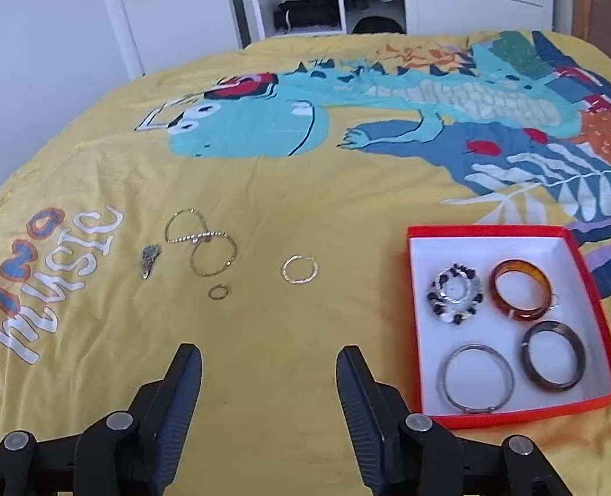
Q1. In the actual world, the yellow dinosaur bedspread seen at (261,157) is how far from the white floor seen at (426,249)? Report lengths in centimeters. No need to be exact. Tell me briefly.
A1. Looks like 31 centimeters.

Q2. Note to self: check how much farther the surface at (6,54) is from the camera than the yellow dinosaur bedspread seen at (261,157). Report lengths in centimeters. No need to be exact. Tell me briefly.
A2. Looks like 55 centimeters.

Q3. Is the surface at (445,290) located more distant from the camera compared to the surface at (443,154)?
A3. no

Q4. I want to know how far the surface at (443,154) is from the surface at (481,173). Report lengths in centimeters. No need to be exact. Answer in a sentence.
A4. My estimate is 7 centimeters.

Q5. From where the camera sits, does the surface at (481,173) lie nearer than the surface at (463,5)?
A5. yes

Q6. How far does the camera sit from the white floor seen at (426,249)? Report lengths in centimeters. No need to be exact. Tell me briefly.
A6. Maybe 38 centimeters.

